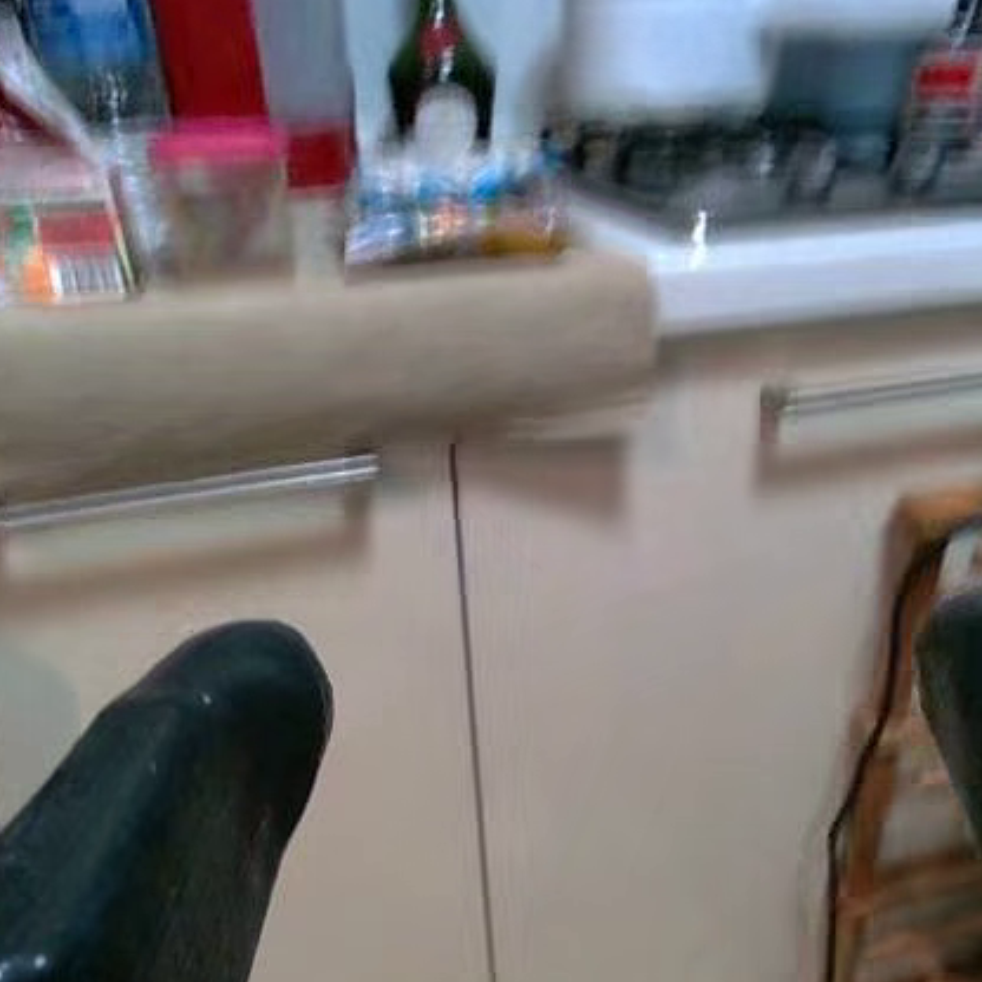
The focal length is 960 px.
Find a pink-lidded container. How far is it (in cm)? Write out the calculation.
Pixel: (215, 168)
Edge pixels: (160, 200), (285, 194)
Apparent size = √((285 − 160)² + (200 − 194)²) = 125 px
Physical size ≈ 5.8 cm
Distance = focal length × physical size ÷ apparent size = 960 × 5.8 ÷ 125 = 44.5 cm
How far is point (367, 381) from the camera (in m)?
0.476
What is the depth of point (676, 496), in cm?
59.6
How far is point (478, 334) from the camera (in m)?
0.481
